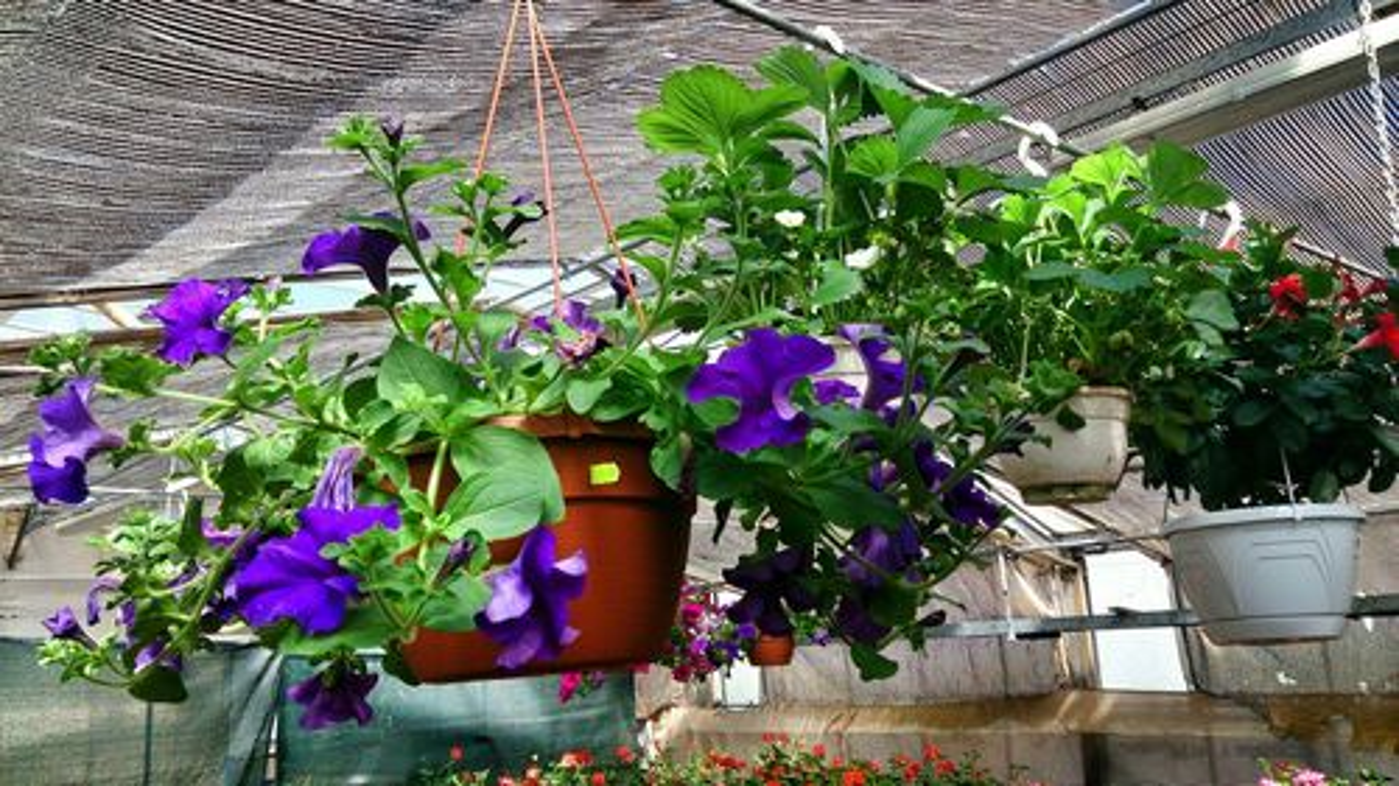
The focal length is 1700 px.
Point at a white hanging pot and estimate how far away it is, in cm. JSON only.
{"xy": [1268, 572], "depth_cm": 215.9}
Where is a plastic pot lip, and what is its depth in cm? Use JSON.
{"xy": [1260, 516], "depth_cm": 215.8}
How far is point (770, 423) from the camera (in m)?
1.268
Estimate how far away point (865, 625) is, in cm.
158.0
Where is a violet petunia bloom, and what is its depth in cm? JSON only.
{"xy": [303, 560], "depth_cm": 113.8}
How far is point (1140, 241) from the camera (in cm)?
179.7
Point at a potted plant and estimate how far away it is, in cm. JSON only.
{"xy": [502, 462], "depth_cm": 126.7}
